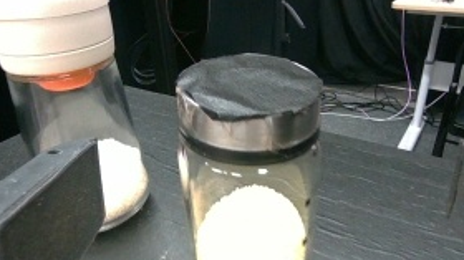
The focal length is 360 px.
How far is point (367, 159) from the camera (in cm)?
27.3
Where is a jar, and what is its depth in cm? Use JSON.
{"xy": [247, 95], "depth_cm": 12.2}
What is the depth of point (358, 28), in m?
2.081
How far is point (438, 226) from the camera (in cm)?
21.0
